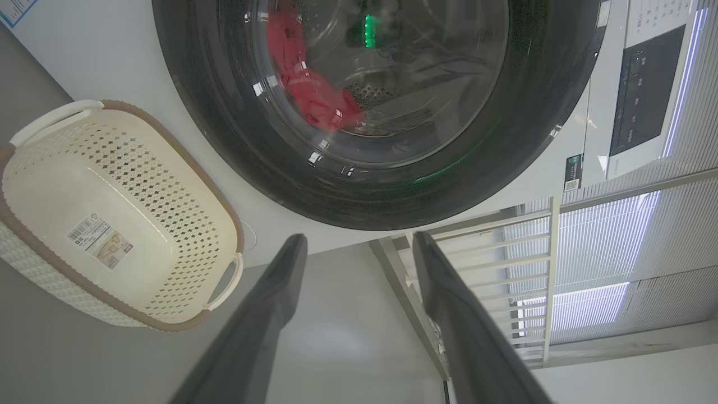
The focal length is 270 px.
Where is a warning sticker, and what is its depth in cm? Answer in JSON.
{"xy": [93, 234], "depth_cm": 39.6}
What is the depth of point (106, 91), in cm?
37.6
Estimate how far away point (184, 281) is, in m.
0.46
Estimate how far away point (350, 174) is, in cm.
41.3
